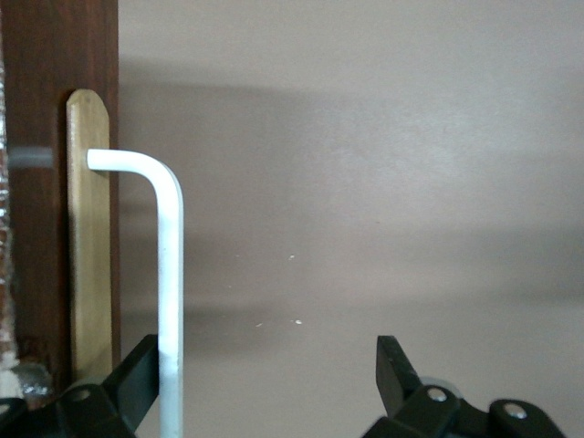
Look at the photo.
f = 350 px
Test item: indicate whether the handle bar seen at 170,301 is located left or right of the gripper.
left
